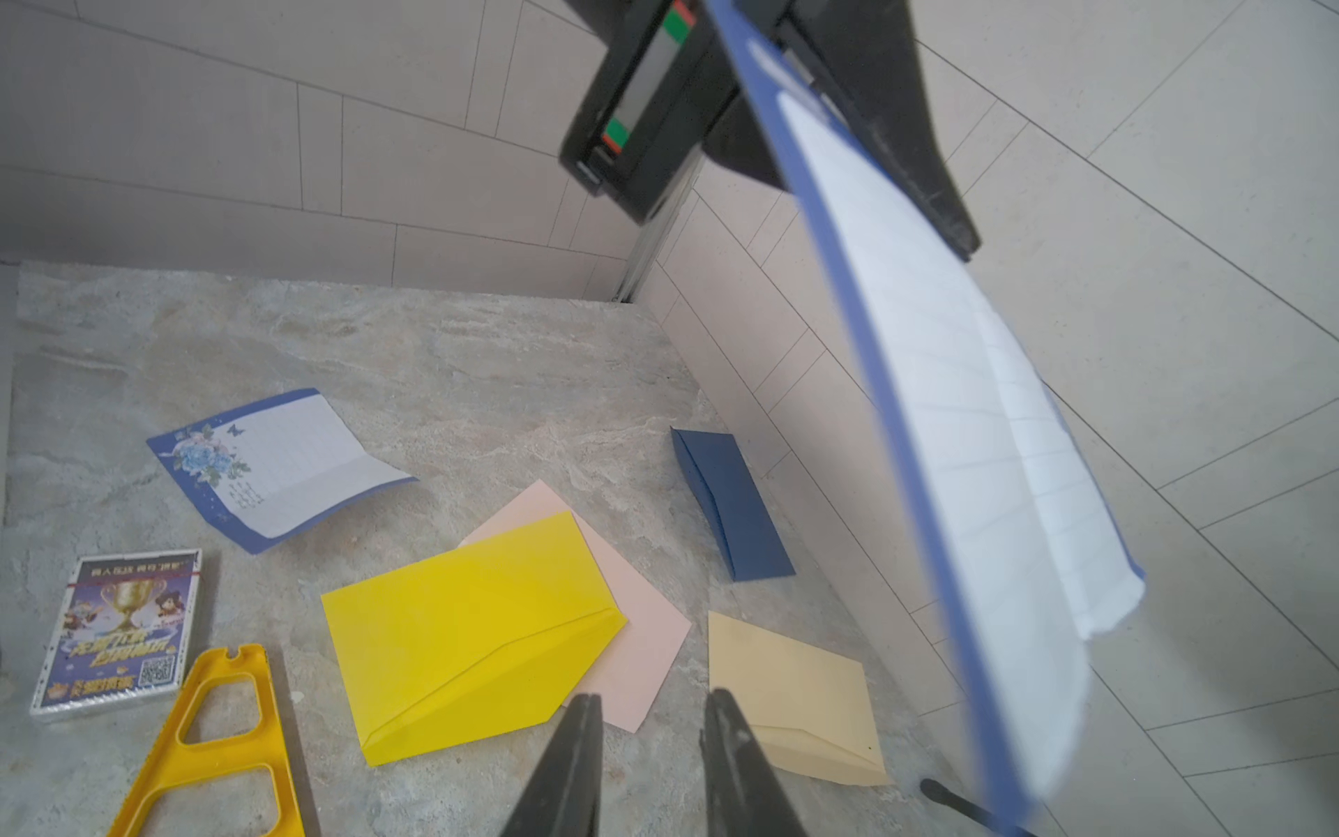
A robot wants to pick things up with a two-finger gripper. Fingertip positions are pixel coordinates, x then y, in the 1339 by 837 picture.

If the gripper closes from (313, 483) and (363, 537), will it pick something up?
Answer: Yes

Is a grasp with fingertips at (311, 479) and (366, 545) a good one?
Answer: Yes

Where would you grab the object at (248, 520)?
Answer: [[311, 477], [358, 531]]

